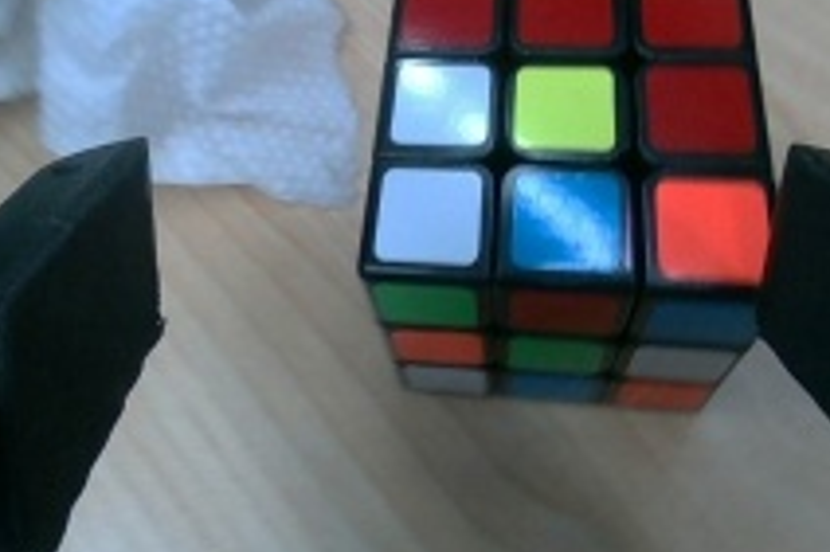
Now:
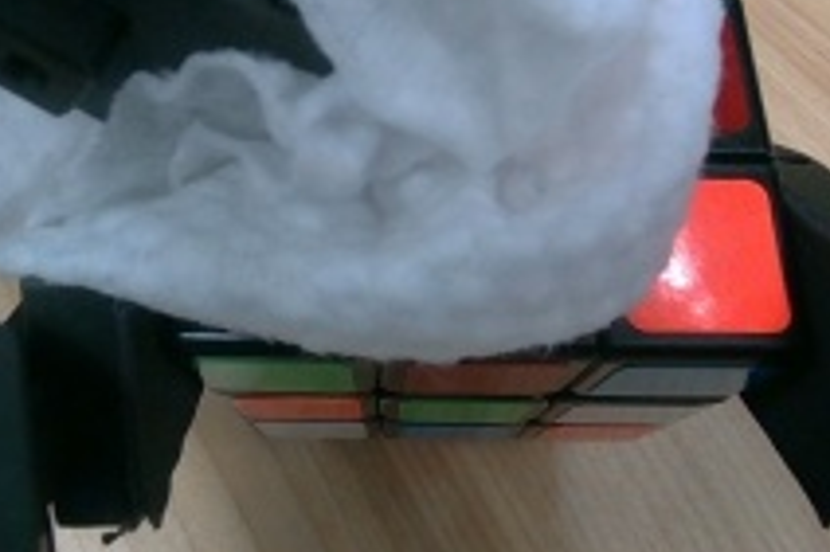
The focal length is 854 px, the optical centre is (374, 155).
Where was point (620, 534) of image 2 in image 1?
hidden
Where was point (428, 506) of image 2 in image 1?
hidden
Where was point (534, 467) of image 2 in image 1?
hidden
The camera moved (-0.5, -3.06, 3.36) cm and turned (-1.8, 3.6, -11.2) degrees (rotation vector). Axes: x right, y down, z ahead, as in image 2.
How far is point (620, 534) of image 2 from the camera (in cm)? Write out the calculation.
Same point in image 1: hidden, so can't triangulate
Depth ~ 13.7 cm
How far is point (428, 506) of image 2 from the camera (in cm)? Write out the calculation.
Same point in image 1: hidden, so can't triangulate
Depth ~ 13.9 cm
